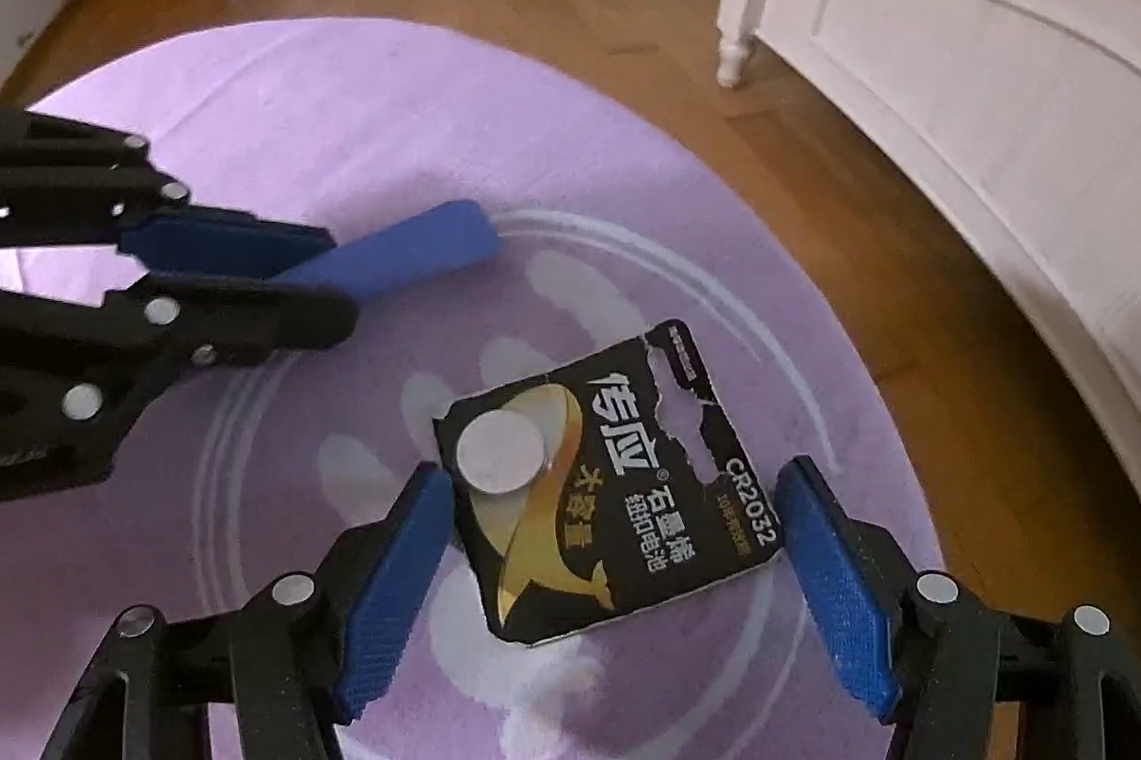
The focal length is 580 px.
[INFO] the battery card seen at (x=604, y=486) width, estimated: 2.5 inches
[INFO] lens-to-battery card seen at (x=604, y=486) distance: 4.7 inches
